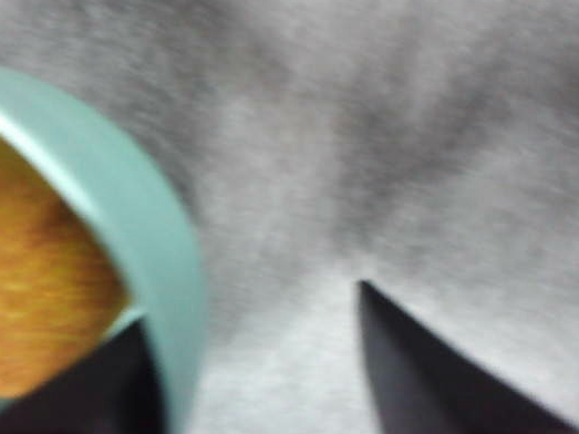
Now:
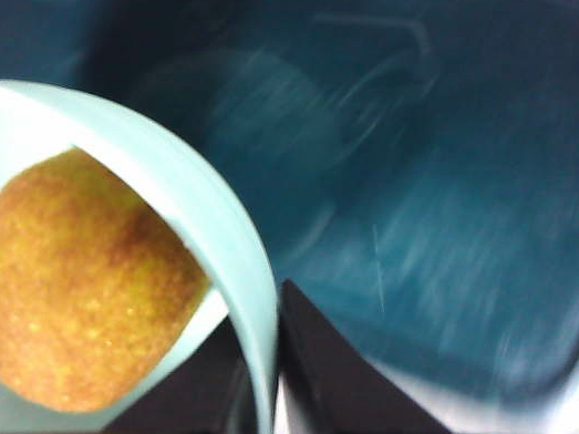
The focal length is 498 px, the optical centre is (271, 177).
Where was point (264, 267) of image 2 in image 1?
moved
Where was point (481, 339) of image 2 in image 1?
out of view
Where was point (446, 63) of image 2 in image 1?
out of view
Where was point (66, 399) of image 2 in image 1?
moved
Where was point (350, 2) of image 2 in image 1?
out of view
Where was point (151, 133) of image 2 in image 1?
moved
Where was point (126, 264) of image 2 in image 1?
moved
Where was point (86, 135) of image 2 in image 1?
moved
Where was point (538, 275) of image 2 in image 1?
out of view
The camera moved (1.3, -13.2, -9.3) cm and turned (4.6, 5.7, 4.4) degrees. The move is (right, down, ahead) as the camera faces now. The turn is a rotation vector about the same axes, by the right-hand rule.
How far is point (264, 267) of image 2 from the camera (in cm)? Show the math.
Same point in image 1: it moved, so can't triangulate
Estimated depth ≈ 11.2 cm
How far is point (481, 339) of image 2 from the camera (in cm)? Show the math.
Same point in image 1: out of view, so can't triangulate
Estimated depth ≈ 17.6 cm
